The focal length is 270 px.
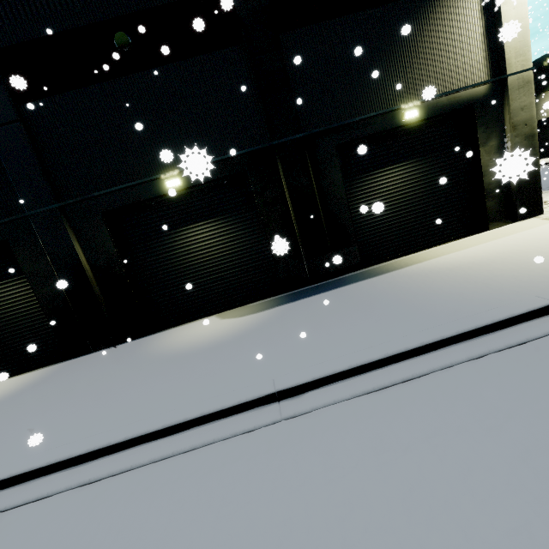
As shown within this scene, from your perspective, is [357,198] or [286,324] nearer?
[286,324]

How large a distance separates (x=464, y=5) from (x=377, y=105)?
3967 millimetres

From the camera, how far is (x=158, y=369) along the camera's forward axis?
21.9ft

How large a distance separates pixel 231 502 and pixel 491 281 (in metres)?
6.56

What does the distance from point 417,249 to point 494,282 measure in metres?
4.62

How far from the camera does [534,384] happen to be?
357 cm

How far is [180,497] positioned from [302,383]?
2.22m

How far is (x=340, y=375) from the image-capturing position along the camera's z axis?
459cm

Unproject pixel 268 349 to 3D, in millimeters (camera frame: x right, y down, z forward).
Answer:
(-141, 1645, 6016)

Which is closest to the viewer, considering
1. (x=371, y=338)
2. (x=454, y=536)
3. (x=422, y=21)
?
(x=454, y=536)

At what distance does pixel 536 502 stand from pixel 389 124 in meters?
9.88

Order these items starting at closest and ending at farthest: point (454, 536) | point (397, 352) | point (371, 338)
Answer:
point (454, 536), point (397, 352), point (371, 338)

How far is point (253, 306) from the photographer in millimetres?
9336

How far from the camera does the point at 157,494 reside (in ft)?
11.8

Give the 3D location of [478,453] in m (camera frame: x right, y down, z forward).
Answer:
(2.18, 1.92, 2.94)

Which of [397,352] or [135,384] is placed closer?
[397,352]

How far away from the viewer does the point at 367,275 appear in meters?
9.02

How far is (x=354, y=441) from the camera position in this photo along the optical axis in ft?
11.5

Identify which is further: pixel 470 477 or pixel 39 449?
pixel 39 449

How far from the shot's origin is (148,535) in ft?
10.2

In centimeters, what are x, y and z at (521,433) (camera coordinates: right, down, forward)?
(272, 175, 301)

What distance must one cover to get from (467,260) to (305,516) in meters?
7.74

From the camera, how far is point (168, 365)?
6699 millimetres
